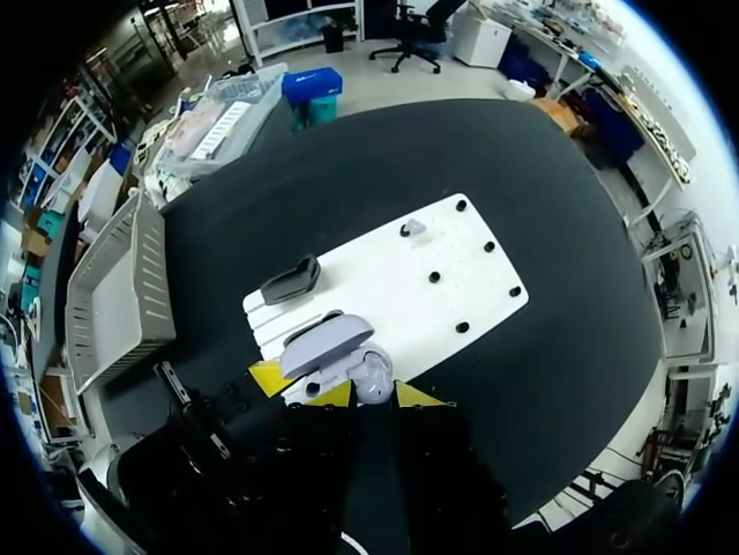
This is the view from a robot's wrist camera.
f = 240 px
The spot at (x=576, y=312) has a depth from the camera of 25.4 cm.
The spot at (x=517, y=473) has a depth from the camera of 20.9 cm.
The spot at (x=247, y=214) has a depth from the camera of 28.4 cm.
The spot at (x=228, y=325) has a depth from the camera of 25.1 cm.
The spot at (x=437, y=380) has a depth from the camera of 23.9 cm.
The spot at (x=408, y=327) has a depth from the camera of 24.3 cm.
